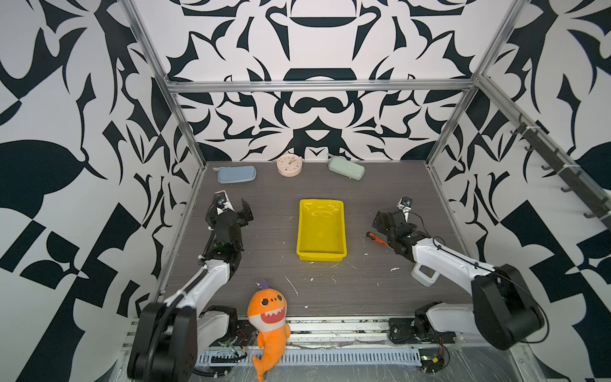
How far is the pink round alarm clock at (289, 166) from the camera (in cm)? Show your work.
Real span ≈ 13.1 cm
Edge pixels: (276, 166), (302, 166)
Span in the image = 302 - 276 = 26 px
Focal length ≈ 240 px
Distance from the camera = focal length · real span / span in the image = 240 · 13.1 / 26 = 120.9 cm
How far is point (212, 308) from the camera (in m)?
0.662
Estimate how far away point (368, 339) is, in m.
0.743
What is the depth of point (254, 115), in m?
1.083
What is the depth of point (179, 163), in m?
1.082
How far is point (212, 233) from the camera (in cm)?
64.5
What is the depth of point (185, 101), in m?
1.013
